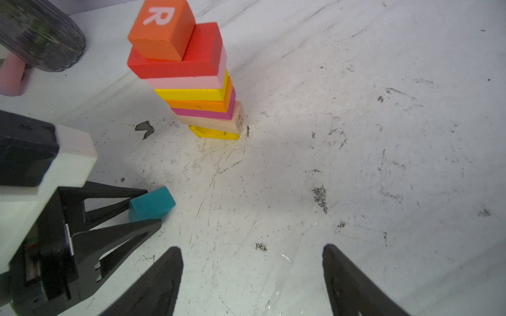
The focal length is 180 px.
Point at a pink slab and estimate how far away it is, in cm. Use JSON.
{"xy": [204, 81], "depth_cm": 13.0}
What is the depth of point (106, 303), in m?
0.20
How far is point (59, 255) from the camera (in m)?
0.13
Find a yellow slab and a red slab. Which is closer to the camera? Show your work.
Yellow slab: pixel (208, 133), depth ≈ 22.7 cm
Red slab: pixel (201, 59), depth ≈ 11.2 cm
Compare the depths: 11.2 < 22.7
Answer: red slab
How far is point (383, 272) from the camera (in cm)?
17.3
